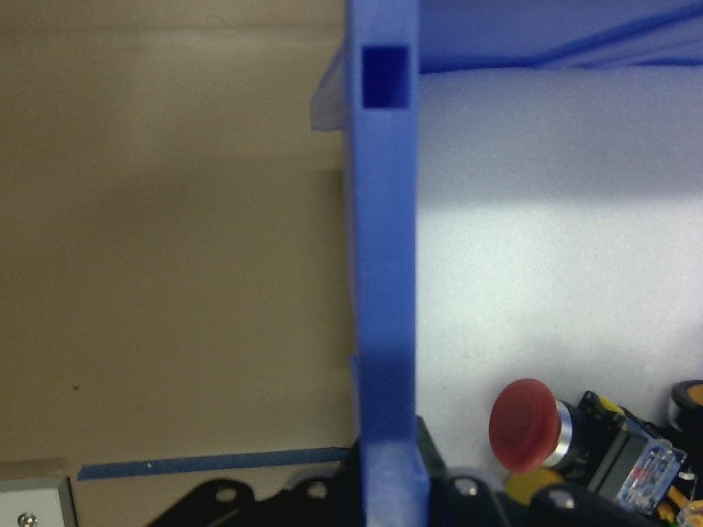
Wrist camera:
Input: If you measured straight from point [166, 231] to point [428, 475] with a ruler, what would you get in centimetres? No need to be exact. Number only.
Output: 21
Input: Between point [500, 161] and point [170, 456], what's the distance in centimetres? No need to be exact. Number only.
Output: 26
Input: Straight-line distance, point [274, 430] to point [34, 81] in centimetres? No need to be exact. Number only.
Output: 24
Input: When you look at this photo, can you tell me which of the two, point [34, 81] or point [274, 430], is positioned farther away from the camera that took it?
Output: point [274, 430]
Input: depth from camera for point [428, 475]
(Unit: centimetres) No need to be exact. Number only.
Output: 12
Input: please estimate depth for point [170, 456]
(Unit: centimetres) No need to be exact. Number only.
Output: 31
